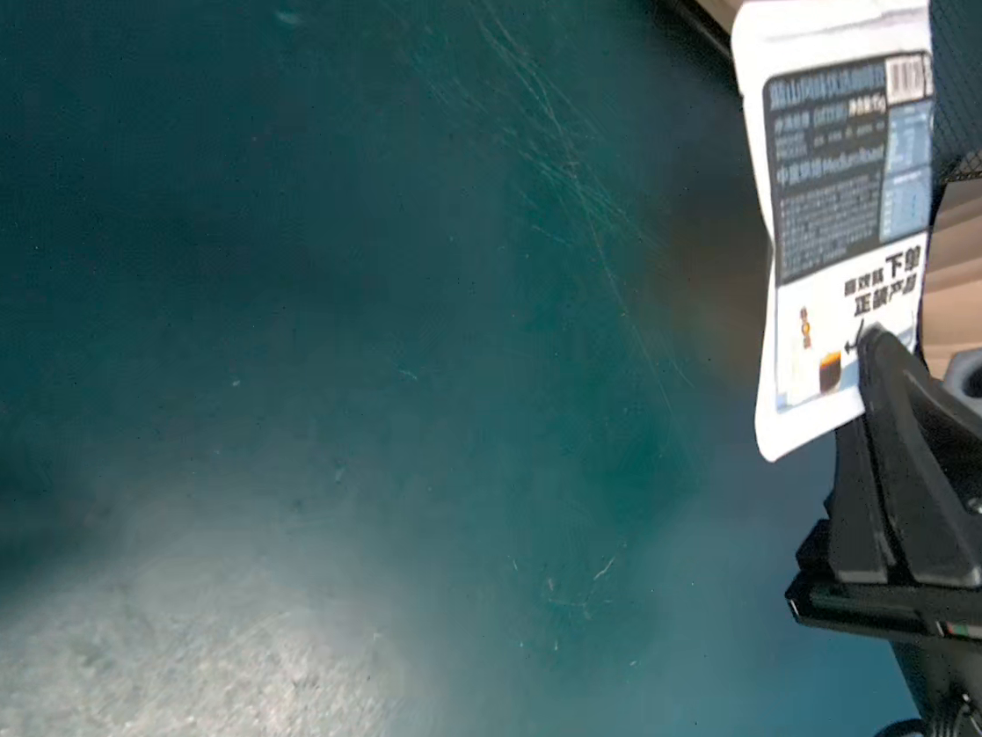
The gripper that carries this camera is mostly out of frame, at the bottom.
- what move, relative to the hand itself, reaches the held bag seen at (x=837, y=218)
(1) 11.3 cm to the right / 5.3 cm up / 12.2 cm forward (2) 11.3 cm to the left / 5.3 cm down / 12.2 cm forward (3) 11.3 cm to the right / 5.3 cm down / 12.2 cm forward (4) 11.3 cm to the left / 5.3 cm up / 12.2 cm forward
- (1) 11.3 cm to the right / 5.3 cm up / 12.2 cm forward
